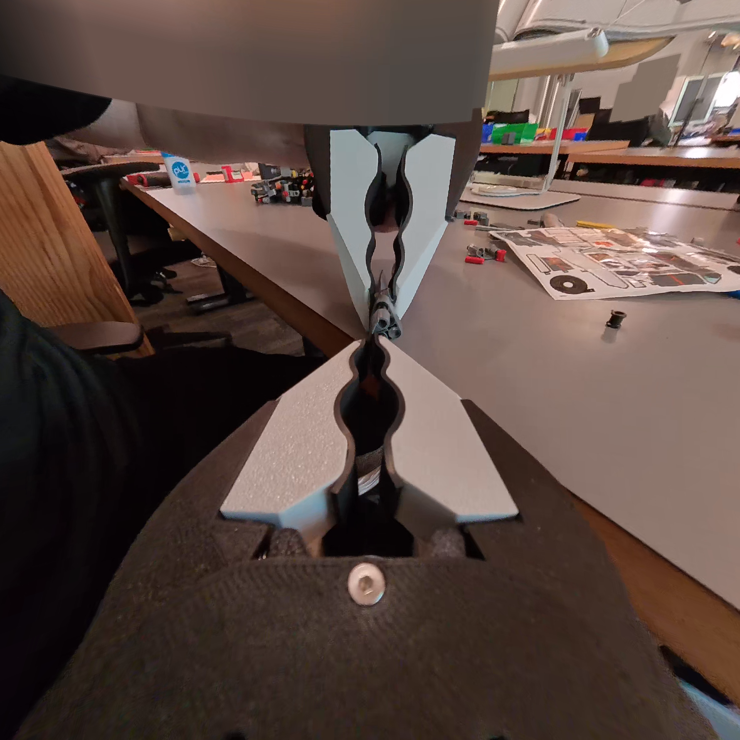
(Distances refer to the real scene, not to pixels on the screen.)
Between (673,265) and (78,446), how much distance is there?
41.0 cm

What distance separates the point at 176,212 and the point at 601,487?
601 mm

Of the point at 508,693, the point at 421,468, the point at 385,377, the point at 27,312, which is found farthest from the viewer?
the point at 27,312

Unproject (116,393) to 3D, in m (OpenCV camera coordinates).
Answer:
(-0.192, 0.018, 0.235)

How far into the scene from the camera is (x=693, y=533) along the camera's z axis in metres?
0.088

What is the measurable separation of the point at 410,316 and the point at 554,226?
24.2 cm

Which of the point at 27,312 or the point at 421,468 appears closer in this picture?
the point at 421,468

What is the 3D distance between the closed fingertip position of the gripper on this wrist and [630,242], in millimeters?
292

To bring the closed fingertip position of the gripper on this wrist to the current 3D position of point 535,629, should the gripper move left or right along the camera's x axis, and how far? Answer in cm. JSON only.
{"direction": "right", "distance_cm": 2.3}

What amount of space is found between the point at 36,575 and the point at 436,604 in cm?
17.7

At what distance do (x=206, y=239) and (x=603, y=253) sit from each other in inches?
16.05

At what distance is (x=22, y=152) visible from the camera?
489 mm

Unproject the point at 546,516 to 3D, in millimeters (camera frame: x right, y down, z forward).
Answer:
(36, 30, 64)

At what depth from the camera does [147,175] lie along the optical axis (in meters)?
0.729

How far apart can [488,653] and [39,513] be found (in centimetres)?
18.7

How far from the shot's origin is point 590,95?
3.869m

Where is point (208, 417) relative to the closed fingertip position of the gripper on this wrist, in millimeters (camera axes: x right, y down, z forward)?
(-163, 63, 160)

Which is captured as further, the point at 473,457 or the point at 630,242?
the point at 630,242

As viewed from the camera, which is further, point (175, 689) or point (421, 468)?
point (421, 468)

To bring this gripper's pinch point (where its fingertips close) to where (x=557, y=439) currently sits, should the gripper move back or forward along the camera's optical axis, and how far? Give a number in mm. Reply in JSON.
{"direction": "back", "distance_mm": 37}

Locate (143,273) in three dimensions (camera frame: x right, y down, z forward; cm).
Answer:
(-75.3, -32.0, 103.0)

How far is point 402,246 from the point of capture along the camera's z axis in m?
0.162

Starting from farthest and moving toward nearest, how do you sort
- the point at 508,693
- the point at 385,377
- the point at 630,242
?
1. the point at 630,242
2. the point at 385,377
3. the point at 508,693

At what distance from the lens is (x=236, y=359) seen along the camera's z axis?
0.394 metres

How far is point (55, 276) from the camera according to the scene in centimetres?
57.8

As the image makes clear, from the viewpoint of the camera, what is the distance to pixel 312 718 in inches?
1.47

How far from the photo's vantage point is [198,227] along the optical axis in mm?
399
